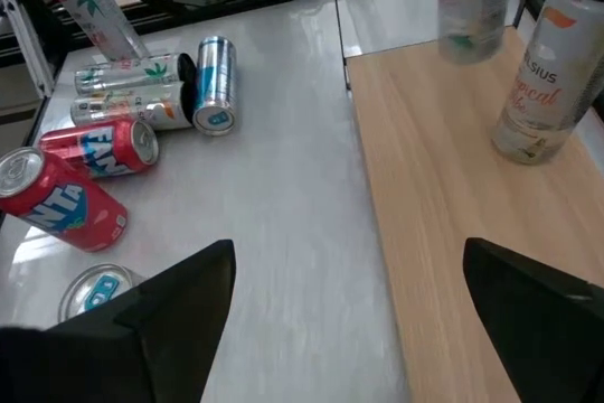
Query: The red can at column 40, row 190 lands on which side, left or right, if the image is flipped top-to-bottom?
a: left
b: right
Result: a: left
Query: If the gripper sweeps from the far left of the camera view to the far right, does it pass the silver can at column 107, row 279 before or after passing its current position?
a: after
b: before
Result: b: before
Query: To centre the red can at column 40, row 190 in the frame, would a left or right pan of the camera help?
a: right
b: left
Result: b: left
